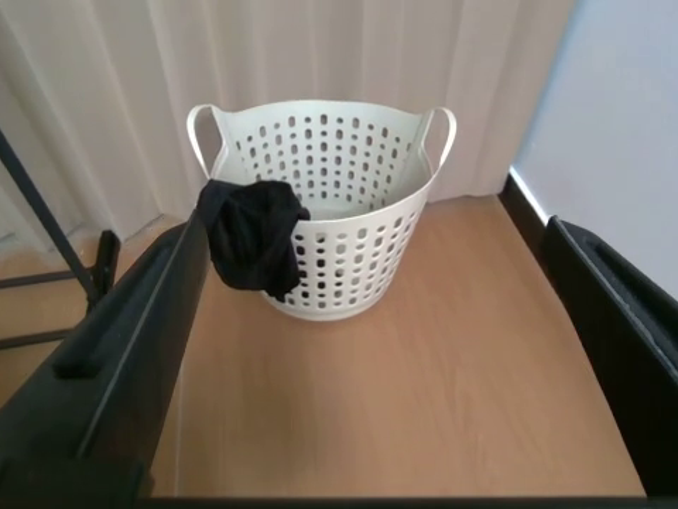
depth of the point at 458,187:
1220 mm.
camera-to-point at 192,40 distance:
820 mm.
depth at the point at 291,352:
938 mm.
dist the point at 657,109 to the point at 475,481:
680 mm.
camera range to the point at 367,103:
959 mm.
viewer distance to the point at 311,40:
872 mm.
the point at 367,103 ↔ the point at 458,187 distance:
390 mm.
